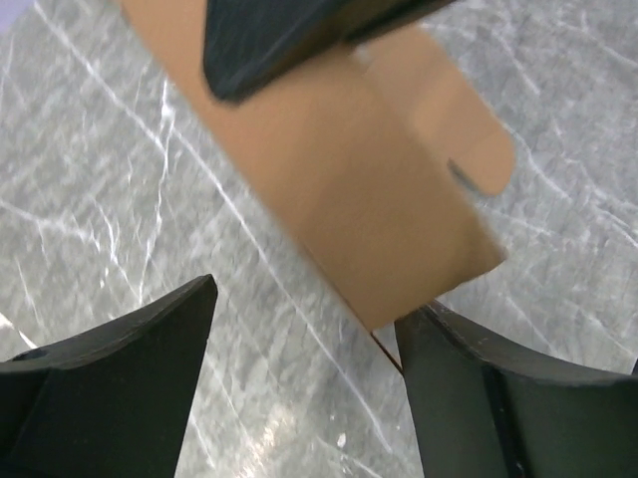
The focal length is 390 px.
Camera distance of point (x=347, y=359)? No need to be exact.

It's roughly 275 mm from the lens.

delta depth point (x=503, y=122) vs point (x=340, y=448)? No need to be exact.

My estimate is 71 mm.

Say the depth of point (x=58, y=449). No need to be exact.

I'd say 66 mm.

